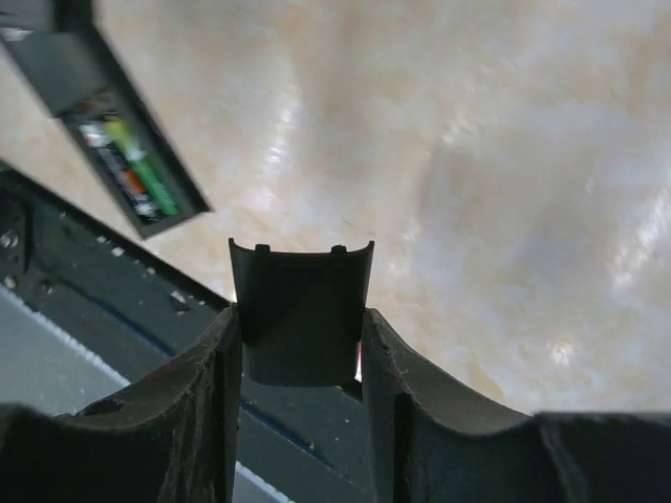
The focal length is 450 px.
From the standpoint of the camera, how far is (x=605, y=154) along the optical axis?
195mm

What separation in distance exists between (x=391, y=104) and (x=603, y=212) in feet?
0.35

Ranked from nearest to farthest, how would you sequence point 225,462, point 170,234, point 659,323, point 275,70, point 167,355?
point 225,462 → point 659,323 → point 275,70 → point 170,234 → point 167,355

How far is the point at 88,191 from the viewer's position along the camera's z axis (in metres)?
0.34

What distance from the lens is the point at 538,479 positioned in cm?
3.8

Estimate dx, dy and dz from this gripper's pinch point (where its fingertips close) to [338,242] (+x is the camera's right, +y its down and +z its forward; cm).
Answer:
(1.1, -2.7, 11.2)

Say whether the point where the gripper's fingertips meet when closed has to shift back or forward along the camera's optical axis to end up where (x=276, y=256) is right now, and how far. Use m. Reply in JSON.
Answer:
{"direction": "back", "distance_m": 0.027}

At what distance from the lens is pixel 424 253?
241 millimetres

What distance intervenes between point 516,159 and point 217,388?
176 mm

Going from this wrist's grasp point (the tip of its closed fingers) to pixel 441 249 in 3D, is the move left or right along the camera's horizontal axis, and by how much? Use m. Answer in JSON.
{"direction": "right", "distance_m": 0.065}

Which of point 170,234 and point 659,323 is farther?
point 170,234

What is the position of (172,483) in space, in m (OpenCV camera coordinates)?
(-0.023, 0.032, 0.061)

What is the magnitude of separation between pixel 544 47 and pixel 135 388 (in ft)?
0.65

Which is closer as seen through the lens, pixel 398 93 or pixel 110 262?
pixel 398 93

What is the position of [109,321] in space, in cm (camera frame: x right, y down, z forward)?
(-18.6, 5.7, 36.3)

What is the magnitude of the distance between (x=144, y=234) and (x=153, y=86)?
0.14 m

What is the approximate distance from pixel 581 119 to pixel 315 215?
13.8 cm

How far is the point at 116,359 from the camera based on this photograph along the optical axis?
37.4 centimetres

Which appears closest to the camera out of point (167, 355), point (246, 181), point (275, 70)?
point (275, 70)

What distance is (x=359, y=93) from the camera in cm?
23.0

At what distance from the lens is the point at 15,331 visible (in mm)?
436

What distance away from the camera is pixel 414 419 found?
2.63 inches

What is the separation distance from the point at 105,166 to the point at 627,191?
21.7cm

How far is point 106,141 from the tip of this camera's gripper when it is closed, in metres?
0.11

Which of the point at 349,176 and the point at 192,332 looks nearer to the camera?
the point at 349,176

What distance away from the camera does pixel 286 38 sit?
23.7 centimetres

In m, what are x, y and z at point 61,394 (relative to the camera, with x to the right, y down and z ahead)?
(-0.270, 0.141, 0.431)
